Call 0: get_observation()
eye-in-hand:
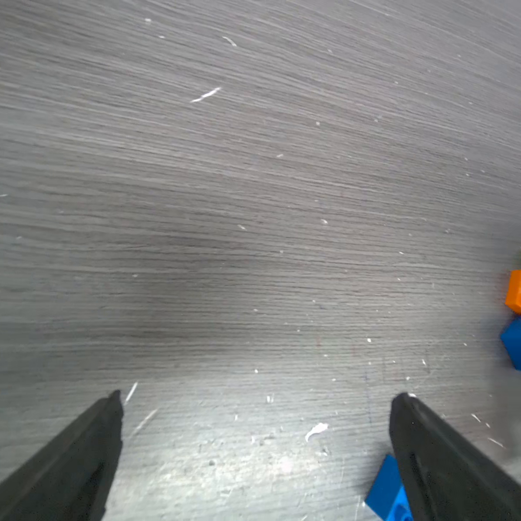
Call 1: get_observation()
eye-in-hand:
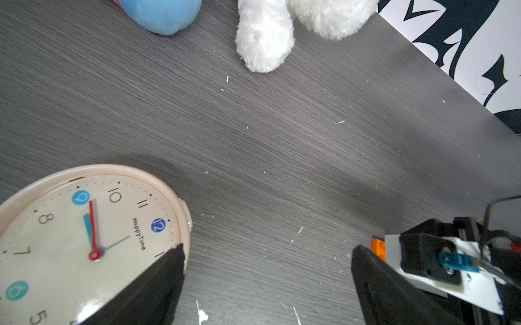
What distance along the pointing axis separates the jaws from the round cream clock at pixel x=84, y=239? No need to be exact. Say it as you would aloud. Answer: three centimetres
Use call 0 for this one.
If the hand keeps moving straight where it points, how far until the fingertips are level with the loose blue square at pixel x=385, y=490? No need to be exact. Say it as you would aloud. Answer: four centimetres
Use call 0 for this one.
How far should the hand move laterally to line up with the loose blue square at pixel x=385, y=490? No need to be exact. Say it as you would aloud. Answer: eight centimetres to the right
